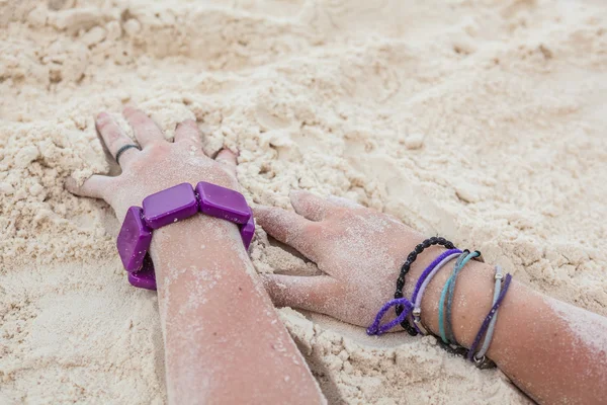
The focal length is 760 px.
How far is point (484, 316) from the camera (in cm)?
44.0
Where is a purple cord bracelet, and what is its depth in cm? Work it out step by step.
Pixel: (403, 302)
Edge pixels: (371, 334), (452, 249)
Apparent span = √((452 - 371)² + (334 - 249)²) = 117 px
Physical span ≈ 7.0 cm
Distance from the camera = focal length · physical span / apparent span = 760 · 7.0 / 117 = 45.5 cm
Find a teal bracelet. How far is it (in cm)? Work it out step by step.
Pixel: (450, 292)
Edge pixels: (442, 340), (464, 251)
Apparent span = √((464 - 442)² + (340 - 251)²) = 92 px
Physical span ≈ 5.4 cm
Distance from the camera = focal length · physical span / apparent span = 760 · 5.4 / 92 = 44.6 cm
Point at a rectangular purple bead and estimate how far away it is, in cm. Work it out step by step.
Pixel: (134, 240)
Edge pixels: (132, 270), (136, 207)
Apparent span = √((136 - 132)² + (270 - 207)²) = 63 px
Physical span ≈ 3.8 cm
Distance from the camera = focal length · physical span / apparent span = 760 · 3.8 / 63 = 45.8 cm
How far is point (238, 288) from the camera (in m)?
0.428
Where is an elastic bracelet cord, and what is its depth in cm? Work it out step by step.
Pixel: (408, 268)
Edge pixels: (401, 325), (429, 238)
Apparent span = √((429 - 401)² + (325 - 238)²) = 91 px
Physical span ≈ 5.6 cm
Distance from the camera = focal length · physical span / apparent span = 760 · 5.6 / 91 = 46.8 cm
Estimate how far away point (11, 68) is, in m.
0.575
